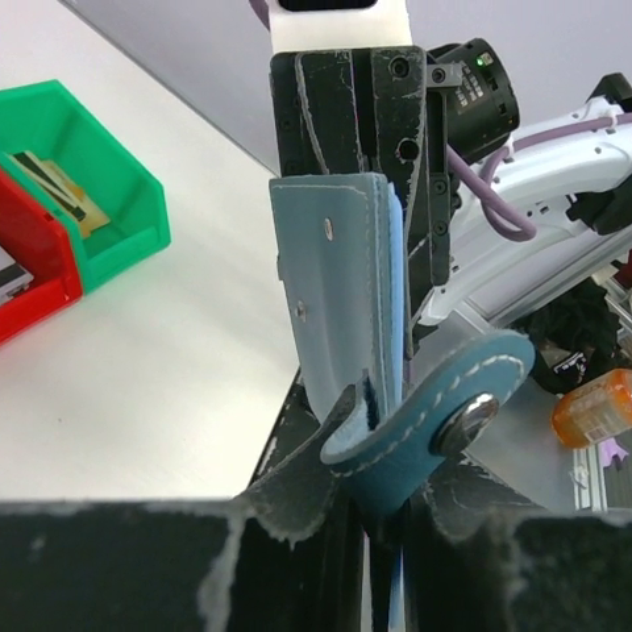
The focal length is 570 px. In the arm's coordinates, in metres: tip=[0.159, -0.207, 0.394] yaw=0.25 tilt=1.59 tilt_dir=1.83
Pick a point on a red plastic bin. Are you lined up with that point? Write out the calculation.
Red plastic bin: at (4, 331)
Where the gripper would land if lowered straight down: below the image
Error right in the image ~ -0.104 m
Error up in the image ~ 0.196 m
Image right, in the arm's axes = (cos(yaw), sin(yaw)) = (cos(0.25), sin(0.25)) = (0.969, 0.247)
Image up, in the arm's axes = (-sin(yaw), cos(yaw)) = (-0.247, 0.969)
Move = error right * image right + error up * image up = -0.104 * (0.969, 0.247) + 0.196 * (-0.247, 0.969) = (-0.149, 0.164) m
Goal = tip + move = (0.159, -0.207) + (-0.149, 0.164) = (0.010, -0.043) m
Length of the move = sqrt((-0.149)**2 + 0.164**2) = 0.222 m
Lined up (within 0.02 m)? 0.222 >= 0.02, so no
